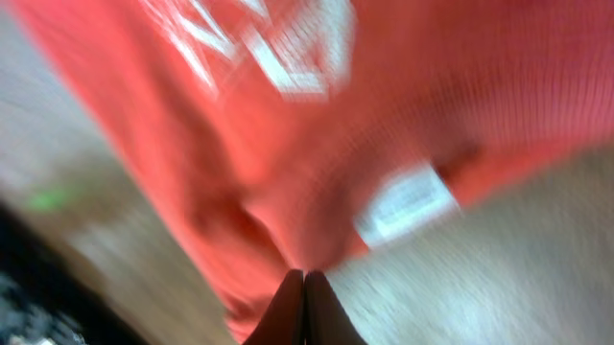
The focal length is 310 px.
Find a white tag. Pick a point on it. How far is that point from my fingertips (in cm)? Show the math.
Where the fingertips would meet: pixel (303, 285), depth ~ 9.5 cm
White tag: pixel (414, 197), depth ~ 12.8 cm
Forward = object depth - fingertip depth = 12.8 - 9.5 = 3.3 cm
Right of the fingertips ~ 4.6 cm
Down from the fingertips ~ -2.4 cm
Distance = sqrt(forward**2 + right**2 + down**2) = sqrt(3.3**2 + 4.6**2 + (-2.4)**2) = 6.1 cm
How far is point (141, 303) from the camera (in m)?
0.23
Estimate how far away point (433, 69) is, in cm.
10.5
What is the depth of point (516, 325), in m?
0.14
